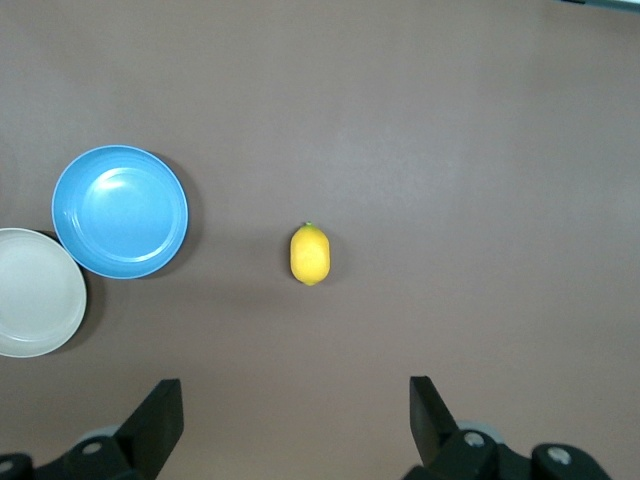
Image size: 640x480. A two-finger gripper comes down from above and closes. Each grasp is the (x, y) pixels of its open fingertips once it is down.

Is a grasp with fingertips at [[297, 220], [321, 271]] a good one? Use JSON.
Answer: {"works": false, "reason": "finger_hits_object"}

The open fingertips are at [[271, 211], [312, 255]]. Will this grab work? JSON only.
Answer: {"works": false, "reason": "finger_hits_object"}

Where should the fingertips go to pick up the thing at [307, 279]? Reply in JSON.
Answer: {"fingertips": [[284, 253], [335, 253]]}

